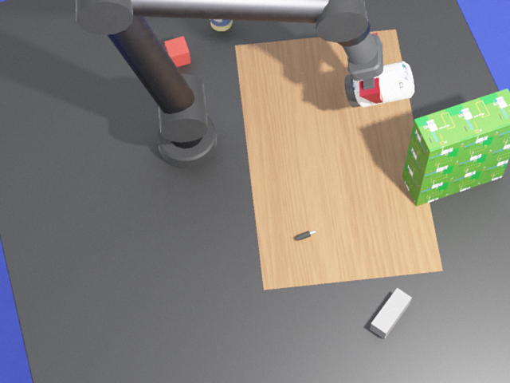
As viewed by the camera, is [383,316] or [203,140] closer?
[383,316]

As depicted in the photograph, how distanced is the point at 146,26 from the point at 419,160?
1.685ft

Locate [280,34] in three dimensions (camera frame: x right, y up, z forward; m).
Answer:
(0.050, 0.301, 2.163)

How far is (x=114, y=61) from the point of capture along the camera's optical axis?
84.37 inches

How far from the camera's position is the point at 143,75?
1.789 metres

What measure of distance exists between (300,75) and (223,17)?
0.451 m

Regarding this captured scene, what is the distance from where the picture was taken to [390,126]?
81.45 inches

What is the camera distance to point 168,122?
6.238 feet

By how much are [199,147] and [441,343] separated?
547mm

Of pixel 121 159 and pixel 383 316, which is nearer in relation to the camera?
pixel 383 316

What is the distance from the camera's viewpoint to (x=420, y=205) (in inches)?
78.62

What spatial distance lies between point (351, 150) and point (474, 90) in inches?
10.41

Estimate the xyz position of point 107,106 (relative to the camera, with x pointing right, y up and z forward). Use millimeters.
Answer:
(-274, 158, 2100)

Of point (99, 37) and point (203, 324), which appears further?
point (99, 37)

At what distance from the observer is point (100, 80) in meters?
2.125

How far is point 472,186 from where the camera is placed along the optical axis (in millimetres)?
2005

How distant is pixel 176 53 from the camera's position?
2.105 m

